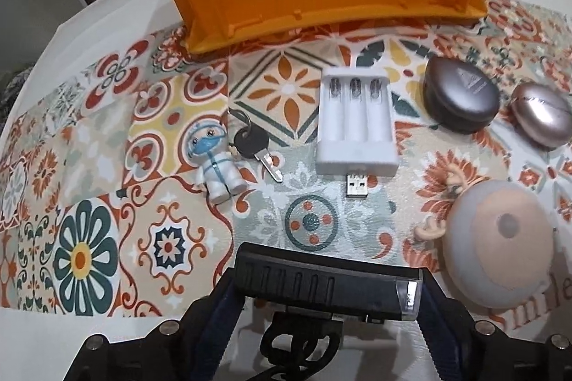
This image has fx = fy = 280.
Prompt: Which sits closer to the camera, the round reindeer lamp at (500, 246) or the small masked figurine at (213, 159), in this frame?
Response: It's the round reindeer lamp.

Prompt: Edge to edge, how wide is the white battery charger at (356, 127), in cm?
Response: 4.7 cm, roughly.

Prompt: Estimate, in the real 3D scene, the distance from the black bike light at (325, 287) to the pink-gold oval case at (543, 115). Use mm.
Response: About 190 mm, straight-line.

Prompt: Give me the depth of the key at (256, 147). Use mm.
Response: Looks like 171 mm.

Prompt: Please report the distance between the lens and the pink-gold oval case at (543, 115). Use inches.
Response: Looks like 6.0 in.

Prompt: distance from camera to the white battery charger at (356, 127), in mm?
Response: It's roughly 172 mm from the lens.

